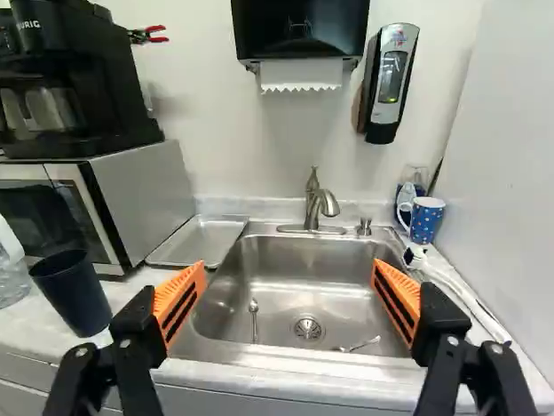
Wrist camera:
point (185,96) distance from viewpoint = 77.1 centimeters.
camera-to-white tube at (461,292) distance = 46.8 centimeters.
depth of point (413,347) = 11.3 centimeters.
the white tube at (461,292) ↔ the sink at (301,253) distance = 45.8 centimeters.
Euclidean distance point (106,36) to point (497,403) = 82.2 centimeters.
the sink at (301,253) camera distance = 76.7 centimeters.
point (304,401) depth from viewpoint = 34.2 centimeters.
